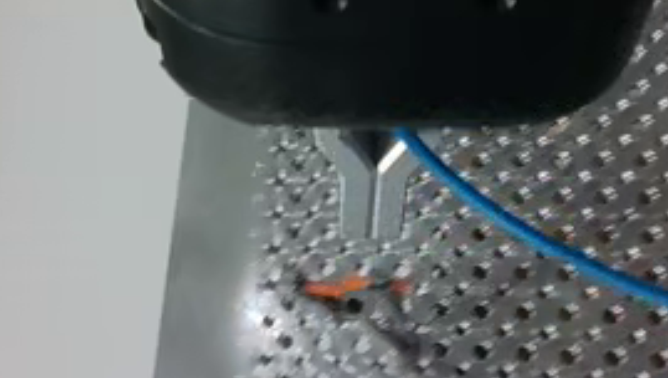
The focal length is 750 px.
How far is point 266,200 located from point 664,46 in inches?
8.93

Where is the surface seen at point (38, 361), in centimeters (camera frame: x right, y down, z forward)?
(-16.5, 9.7, 42.2)

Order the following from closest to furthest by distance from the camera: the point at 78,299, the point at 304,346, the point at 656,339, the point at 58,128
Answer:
the point at 656,339, the point at 304,346, the point at 78,299, the point at 58,128

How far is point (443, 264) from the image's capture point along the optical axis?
389 mm

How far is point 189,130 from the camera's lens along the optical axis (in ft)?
1.464

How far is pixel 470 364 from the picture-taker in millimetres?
371

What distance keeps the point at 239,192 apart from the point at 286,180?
28 millimetres

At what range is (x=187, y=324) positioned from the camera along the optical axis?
40.7cm

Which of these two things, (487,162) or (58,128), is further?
(58,128)

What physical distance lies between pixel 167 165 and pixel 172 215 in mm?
32

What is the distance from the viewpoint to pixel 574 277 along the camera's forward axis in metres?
0.374

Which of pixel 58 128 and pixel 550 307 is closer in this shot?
pixel 550 307

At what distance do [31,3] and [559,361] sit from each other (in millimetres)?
400

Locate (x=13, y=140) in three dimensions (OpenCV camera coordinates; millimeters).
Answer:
(-202, -31, 471)

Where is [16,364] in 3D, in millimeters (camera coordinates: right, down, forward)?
(-179, 99, 424)

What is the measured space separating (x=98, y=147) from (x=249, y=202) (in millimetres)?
107

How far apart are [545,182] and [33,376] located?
0.298 meters

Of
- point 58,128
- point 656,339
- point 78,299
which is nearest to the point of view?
point 656,339

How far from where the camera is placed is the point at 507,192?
393mm

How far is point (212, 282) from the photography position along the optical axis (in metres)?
0.412

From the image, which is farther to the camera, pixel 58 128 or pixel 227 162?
pixel 58 128

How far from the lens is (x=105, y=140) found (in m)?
0.457

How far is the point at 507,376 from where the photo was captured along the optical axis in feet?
1.202
